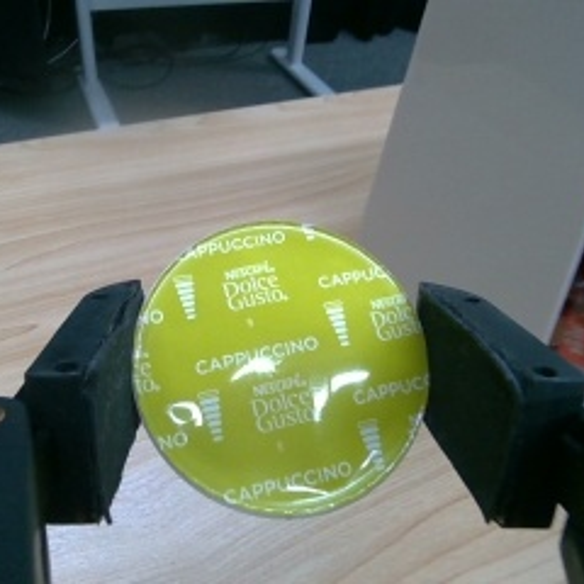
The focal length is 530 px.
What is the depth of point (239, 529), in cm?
21.0
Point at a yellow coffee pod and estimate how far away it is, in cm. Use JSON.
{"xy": [281, 354], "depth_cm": 7.9}
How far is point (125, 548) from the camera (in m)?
0.20
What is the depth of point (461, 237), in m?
0.22
